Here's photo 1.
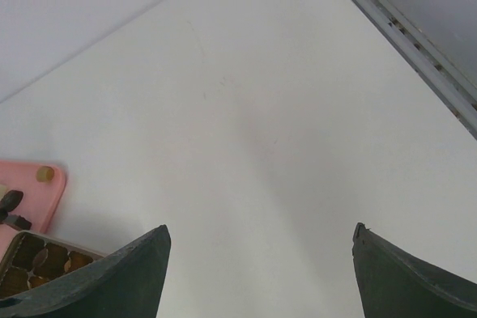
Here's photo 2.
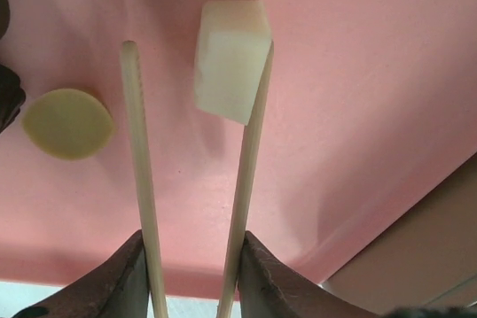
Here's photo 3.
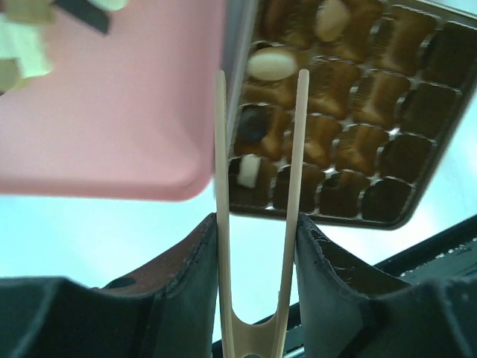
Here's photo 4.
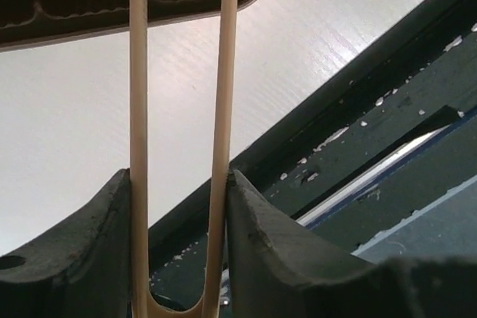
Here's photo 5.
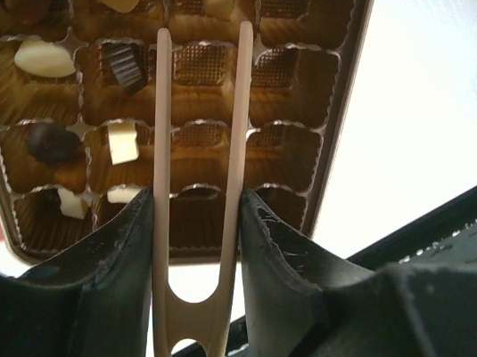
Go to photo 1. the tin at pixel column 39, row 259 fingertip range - 399 mm
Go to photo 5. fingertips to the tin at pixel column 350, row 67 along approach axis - 64 mm
